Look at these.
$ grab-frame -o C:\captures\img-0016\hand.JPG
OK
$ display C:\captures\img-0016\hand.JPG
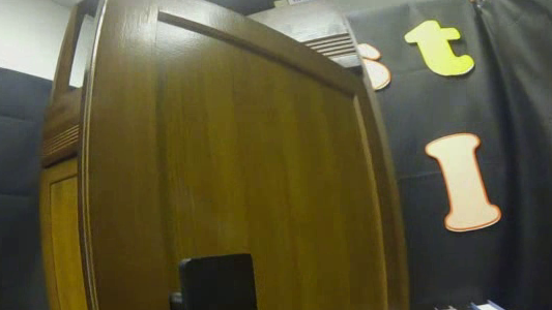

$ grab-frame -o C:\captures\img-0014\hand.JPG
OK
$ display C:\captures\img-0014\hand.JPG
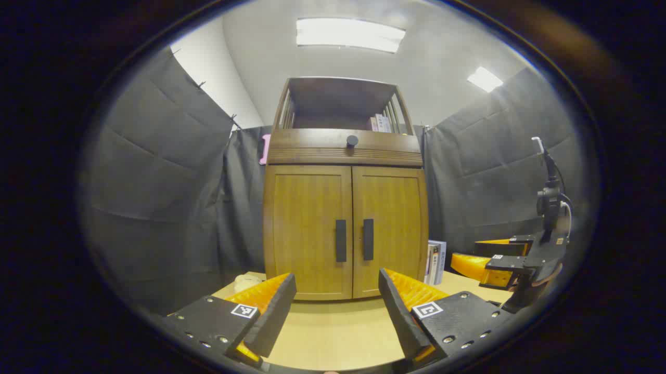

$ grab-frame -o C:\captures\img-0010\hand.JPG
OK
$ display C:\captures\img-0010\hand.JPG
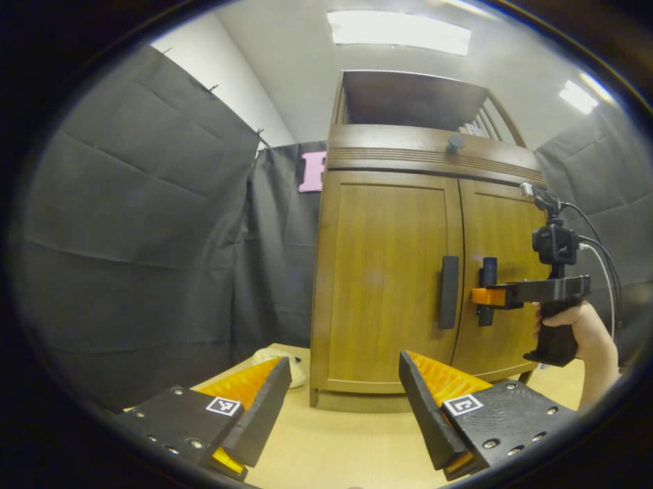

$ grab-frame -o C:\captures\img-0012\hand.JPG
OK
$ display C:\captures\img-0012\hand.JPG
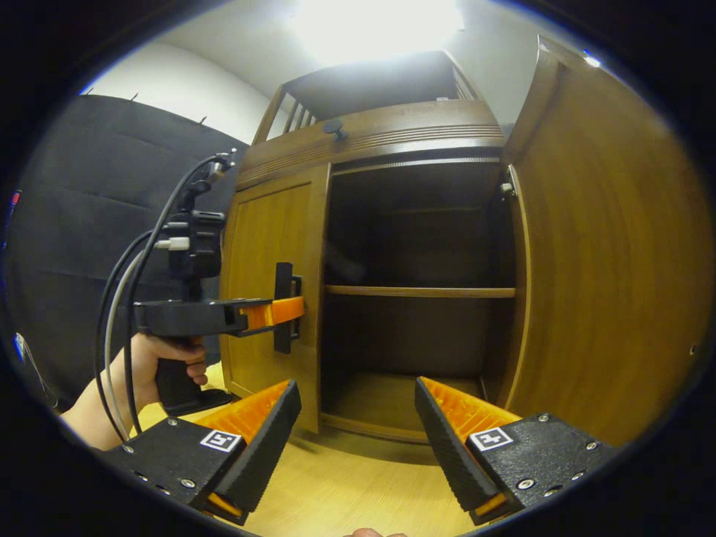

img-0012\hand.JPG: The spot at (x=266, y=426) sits 8.1 cm from the camera.
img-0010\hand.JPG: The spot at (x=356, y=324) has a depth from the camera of 38.8 cm.
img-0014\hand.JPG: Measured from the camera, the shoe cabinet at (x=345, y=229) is 49.1 cm away.
